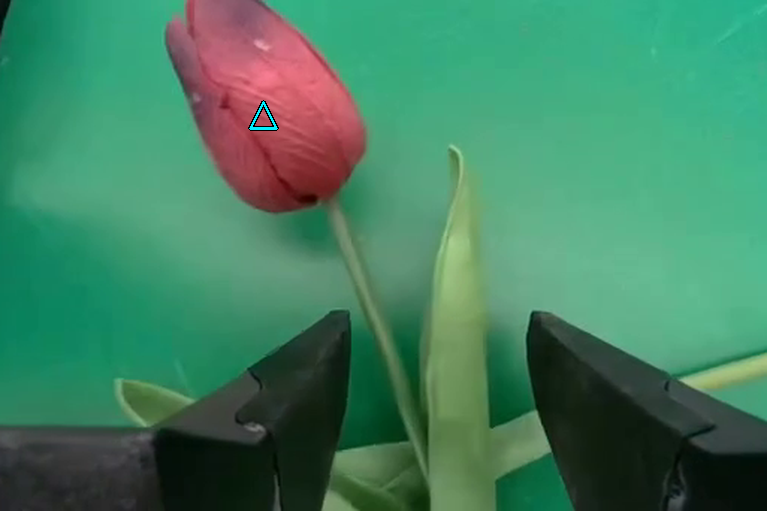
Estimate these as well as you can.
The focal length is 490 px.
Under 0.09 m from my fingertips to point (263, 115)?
Yes

